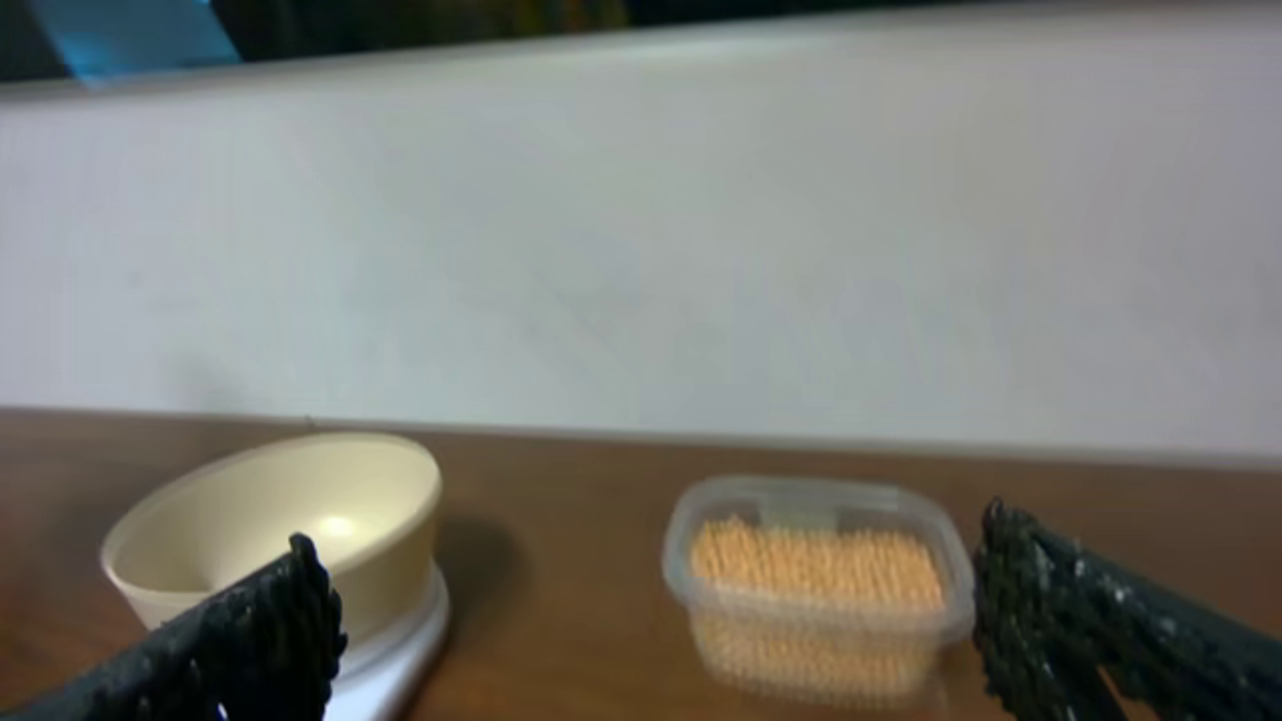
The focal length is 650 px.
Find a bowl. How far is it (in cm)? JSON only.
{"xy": [341, 487], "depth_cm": 43.7}
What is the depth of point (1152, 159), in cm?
50.8
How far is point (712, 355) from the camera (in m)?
0.626
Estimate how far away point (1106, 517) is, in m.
0.492
